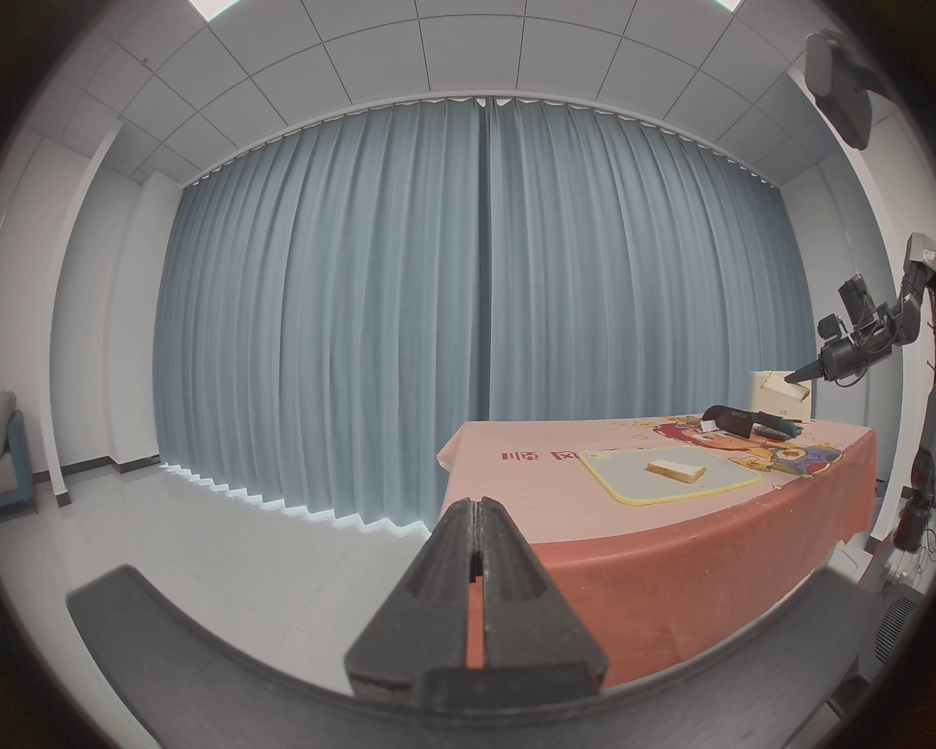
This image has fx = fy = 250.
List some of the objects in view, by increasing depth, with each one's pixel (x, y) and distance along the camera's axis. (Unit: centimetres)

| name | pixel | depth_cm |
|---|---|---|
| bread slice | [687, 474] | 26.6 |
| yellow-edged cutting board | [623, 473] | 32.6 |
| blue-gray curtain | [316, 324] | 130.8 |

